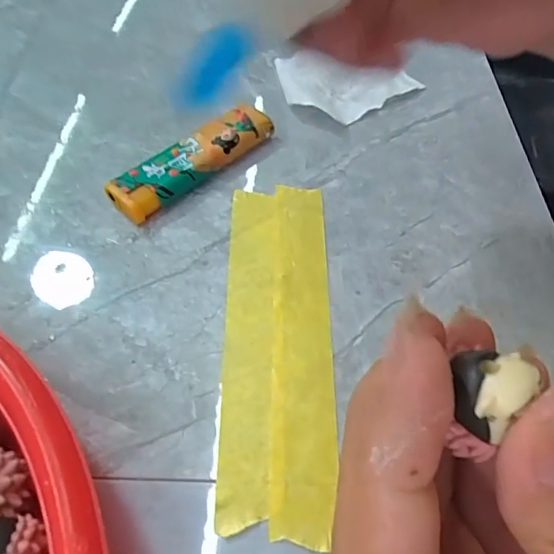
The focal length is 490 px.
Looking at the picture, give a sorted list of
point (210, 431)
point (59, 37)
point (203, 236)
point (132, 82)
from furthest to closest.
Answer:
point (59, 37) → point (132, 82) → point (203, 236) → point (210, 431)

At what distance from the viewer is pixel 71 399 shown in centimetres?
15.4

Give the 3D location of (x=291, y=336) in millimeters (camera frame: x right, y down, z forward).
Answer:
(5, 20, 165)

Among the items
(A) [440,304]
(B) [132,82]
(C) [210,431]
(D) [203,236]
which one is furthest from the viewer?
(B) [132,82]

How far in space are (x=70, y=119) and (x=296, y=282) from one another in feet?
0.47

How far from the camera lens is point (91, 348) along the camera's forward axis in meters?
0.16

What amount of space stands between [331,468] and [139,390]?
0.211 feet

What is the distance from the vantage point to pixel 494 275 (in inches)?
7.05

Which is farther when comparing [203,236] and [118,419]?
[203,236]

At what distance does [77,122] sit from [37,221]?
0.203ft

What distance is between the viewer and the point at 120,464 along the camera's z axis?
14.2cm

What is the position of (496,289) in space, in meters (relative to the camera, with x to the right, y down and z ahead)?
(0.079, 0.005, 0.176)

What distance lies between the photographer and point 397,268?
181 millimetres

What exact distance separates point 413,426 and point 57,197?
0.18 m

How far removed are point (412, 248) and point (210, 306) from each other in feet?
0.26

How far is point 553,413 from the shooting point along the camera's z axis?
74 millimetres

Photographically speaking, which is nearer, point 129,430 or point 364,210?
point 129,430

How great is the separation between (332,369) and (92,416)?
76 millimetres

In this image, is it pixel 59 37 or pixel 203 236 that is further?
pixel 59 37

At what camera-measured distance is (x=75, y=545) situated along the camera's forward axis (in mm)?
104

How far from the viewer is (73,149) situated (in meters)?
0.23

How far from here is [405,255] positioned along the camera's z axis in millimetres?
185

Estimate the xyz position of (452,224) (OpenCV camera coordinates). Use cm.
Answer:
(6.9, -2.1, 19.3)
